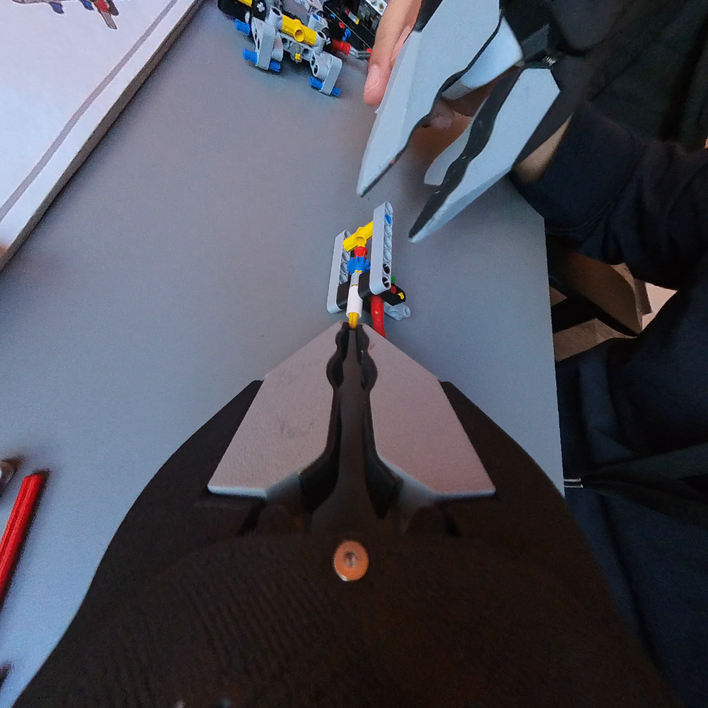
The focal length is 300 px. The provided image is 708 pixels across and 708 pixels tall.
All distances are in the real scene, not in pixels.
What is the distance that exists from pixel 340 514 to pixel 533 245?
12.58 inches

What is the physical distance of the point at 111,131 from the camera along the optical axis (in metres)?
0.145

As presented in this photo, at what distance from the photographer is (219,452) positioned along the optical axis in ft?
0.239

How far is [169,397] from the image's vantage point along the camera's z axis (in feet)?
0.398

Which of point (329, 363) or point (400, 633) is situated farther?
point (329, 363)

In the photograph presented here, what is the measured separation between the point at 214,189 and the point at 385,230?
0.094m

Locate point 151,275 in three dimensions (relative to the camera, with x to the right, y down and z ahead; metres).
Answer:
(-0.090, -0.035, 0.132)

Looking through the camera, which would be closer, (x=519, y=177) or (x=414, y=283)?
(x=414, y=283)

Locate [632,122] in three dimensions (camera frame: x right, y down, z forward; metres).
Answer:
(0.761, -0.633, 0.811)

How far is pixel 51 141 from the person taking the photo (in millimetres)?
125

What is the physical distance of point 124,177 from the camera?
5.48 inches

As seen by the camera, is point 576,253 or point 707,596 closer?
point 707,596

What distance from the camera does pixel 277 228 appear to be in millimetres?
170

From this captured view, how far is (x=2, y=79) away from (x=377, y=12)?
26.8cm

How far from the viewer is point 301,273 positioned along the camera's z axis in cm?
16.9

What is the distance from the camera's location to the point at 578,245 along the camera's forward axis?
366 mm

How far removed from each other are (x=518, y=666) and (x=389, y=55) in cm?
22.9
